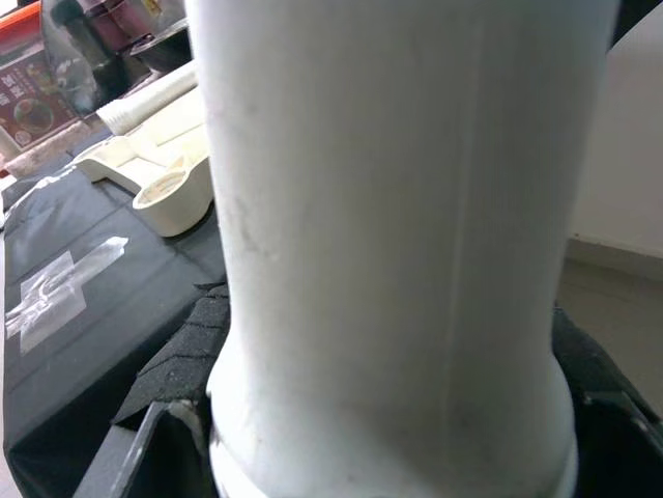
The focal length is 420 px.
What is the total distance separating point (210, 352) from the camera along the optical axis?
71 mm

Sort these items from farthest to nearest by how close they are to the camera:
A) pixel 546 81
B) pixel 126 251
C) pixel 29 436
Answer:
pixel 126 251, pixel 29 436, pixel 546 81

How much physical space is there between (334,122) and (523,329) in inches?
1.58

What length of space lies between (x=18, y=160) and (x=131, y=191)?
0.912m

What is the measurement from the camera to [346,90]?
5.3 centimetres

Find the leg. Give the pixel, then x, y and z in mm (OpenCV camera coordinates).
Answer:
[393, 227], at (8, -3, 57)

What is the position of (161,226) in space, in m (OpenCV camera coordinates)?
(-0.148, -0.018, 0.360)

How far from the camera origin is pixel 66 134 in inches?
47.33

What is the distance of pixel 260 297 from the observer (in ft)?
0.208

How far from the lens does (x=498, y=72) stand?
2.03 inches

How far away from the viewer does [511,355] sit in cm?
6.2

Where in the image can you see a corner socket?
(170, 197)

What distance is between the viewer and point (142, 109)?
62.9 cm

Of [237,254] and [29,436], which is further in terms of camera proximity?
[29,436]

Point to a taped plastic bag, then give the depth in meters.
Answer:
(58, 296), 0.361 meters

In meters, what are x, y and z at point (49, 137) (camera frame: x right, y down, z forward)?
(-0.817, -0.317, 1.208)

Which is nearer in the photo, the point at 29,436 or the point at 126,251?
the point at 29,436

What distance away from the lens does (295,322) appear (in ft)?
0.201

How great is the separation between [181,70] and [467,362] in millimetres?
720

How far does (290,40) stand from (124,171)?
21.34 inches
